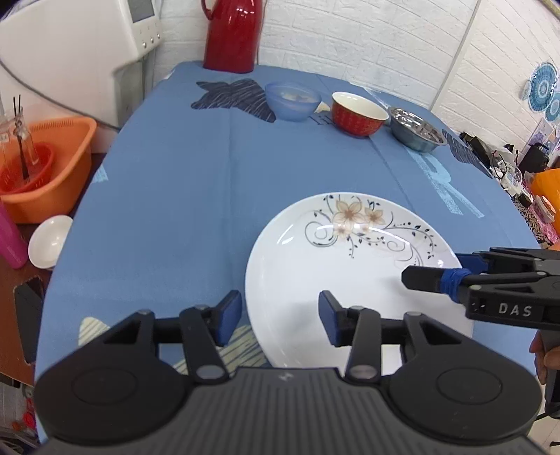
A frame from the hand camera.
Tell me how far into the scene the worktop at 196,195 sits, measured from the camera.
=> 26.3 centimeters.
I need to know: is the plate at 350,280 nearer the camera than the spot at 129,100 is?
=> Yes.
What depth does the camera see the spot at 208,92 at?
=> 44.0 centimeters.
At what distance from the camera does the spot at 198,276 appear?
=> 20.8 centimeters.
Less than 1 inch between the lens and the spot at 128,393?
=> No.
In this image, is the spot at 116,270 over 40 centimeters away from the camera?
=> No.
